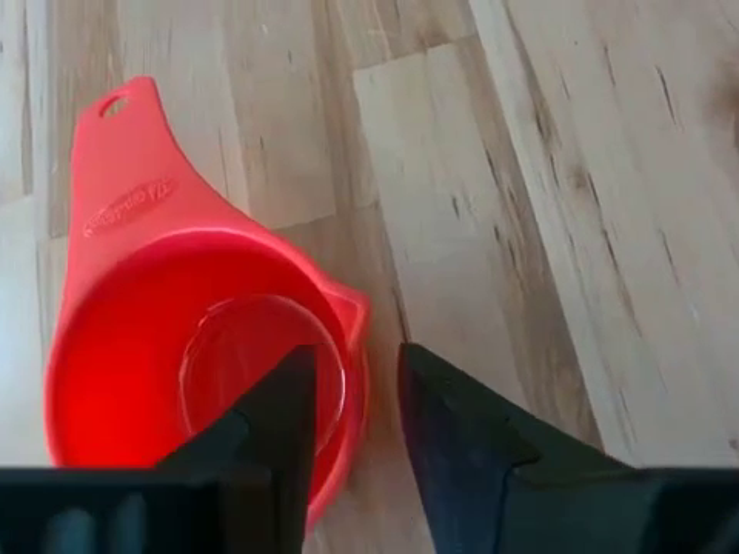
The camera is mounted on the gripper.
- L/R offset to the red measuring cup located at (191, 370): left 4.7 cm
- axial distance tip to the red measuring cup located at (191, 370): 3.2 cm
